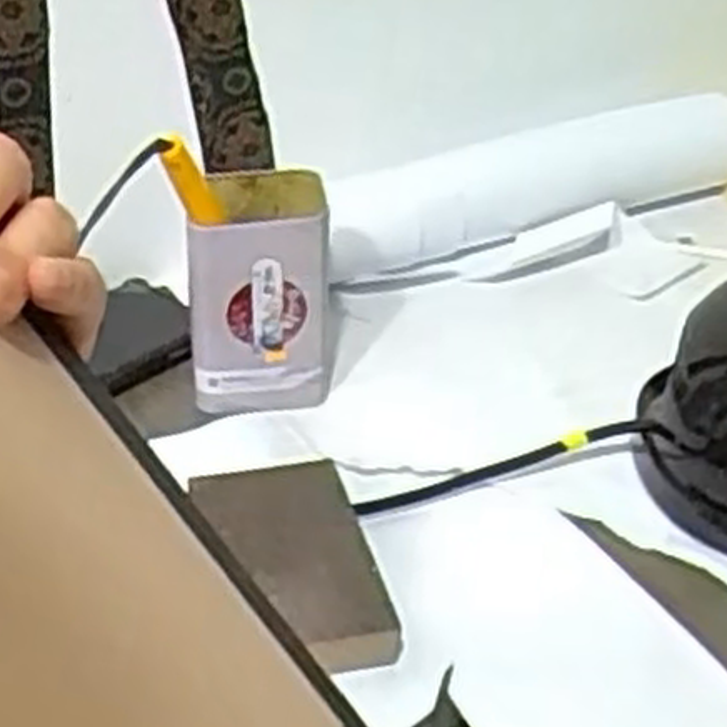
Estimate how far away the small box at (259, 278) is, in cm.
70.2
